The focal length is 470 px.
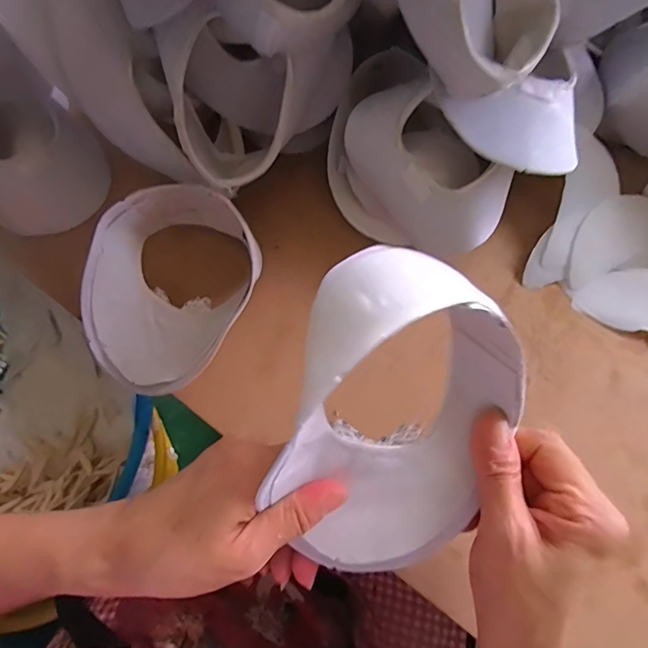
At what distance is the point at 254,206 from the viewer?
39.6 centimetres

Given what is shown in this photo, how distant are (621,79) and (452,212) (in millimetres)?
178

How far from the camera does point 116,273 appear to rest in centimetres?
34.0

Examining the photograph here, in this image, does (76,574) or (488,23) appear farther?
(488,23)

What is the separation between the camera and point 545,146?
308mm

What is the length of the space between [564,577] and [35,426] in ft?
3.41

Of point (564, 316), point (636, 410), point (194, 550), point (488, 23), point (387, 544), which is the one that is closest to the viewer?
point (194, 550)

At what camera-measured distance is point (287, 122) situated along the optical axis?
337 mm

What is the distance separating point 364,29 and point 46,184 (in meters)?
0.32

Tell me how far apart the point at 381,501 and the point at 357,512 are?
0.044 feet

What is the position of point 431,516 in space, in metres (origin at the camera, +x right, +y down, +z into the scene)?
(0.053, 0.096, 0.234)

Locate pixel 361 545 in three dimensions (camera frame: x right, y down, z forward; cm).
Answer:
(1.9, 11.1, 23.4)

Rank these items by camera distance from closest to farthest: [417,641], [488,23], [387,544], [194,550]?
[194,550] < [387,544] < [488,23] < [417,641]

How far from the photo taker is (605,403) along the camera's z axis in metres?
0.33

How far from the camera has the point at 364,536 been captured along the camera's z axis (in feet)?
0.77

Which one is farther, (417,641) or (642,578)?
(417,641)

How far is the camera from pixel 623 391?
0.33 m

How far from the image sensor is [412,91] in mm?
340

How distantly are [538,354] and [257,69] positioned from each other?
0.994ft

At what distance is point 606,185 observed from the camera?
36.5cm

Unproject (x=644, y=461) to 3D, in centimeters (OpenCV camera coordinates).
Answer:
(21.5, 9.3, 31.5)

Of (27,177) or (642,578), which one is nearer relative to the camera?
(642,578)

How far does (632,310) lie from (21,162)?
19.86 inches
